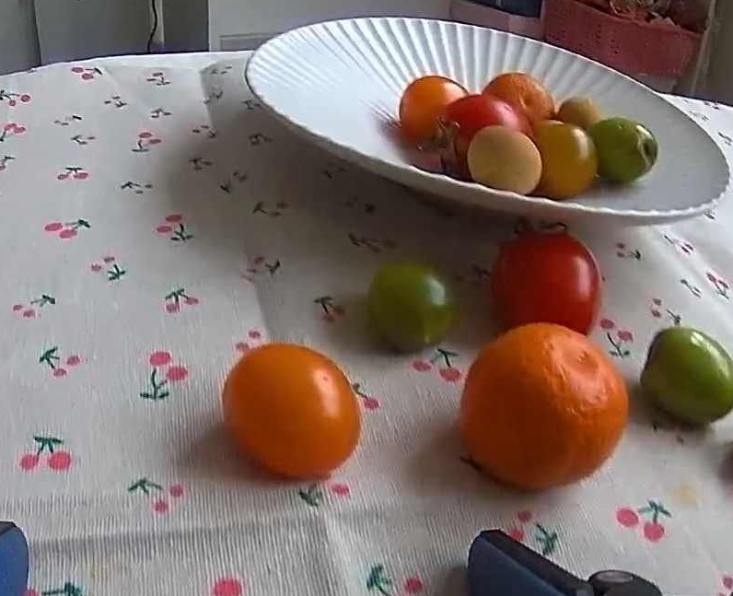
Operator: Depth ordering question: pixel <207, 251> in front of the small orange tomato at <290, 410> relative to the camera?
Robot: No.
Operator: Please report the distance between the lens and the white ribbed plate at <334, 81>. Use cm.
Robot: 30.7 centimetres.
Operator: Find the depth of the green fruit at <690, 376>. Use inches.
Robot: 7.4 inches.
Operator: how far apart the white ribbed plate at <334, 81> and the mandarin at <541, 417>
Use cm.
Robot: 20.7 centimetres.
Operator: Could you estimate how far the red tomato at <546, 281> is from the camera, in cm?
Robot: 20.4 centimetres.
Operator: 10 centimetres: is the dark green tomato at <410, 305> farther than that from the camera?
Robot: Yes.
